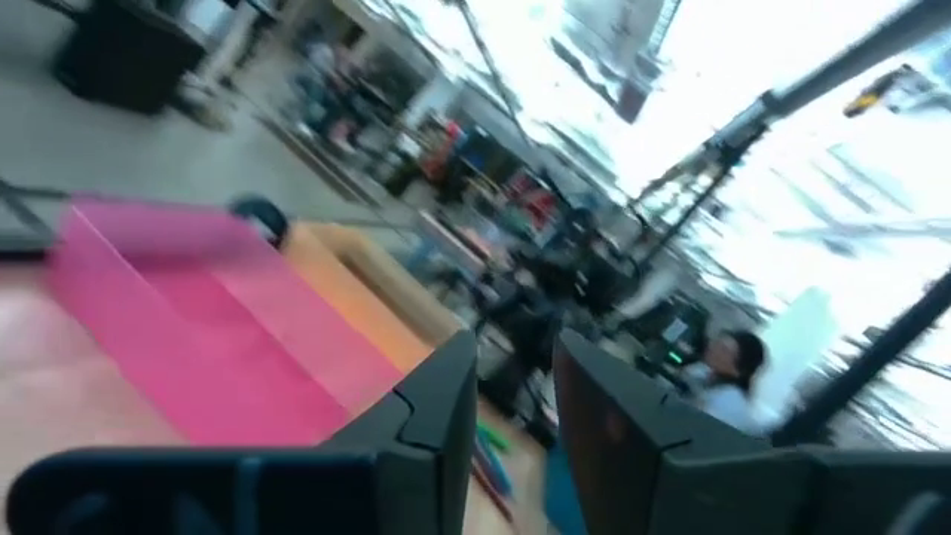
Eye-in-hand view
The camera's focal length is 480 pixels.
Under 7 inches from my fingertips to the pink rectangular plastic bin at (229, 344)? Answer yes or no.
Answer: no
